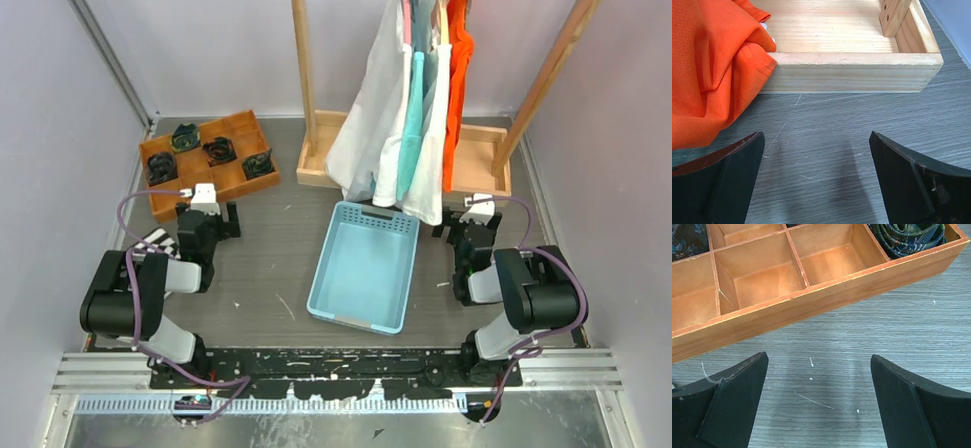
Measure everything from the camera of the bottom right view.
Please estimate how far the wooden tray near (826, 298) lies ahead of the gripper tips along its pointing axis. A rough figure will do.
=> Depth-wise, along the approach, the wooden tray near (826, 298) lies in front of the fingers by 0.07 metres.
